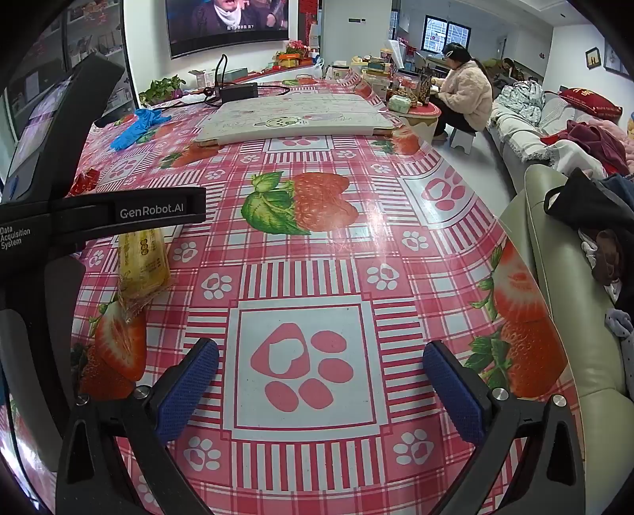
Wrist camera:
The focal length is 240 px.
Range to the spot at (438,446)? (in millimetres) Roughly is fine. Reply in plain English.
From the lens, the spot at (438,446) is about 80 mm away.

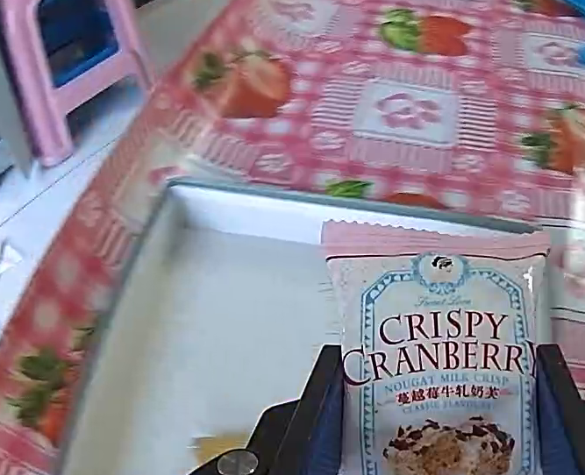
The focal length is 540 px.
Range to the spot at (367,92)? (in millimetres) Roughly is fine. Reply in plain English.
From the lens, the spot at (367,92) is about 389 mm away.

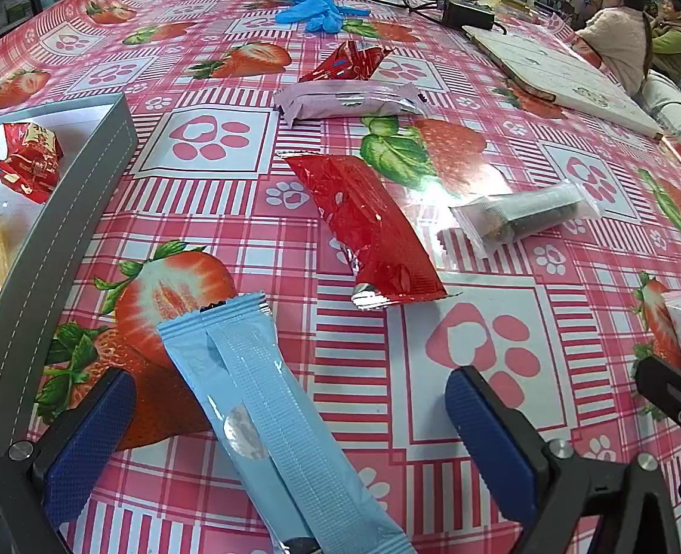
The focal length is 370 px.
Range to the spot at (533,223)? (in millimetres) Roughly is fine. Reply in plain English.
From the lens, the spot at (533,223) is about 153 mm away.

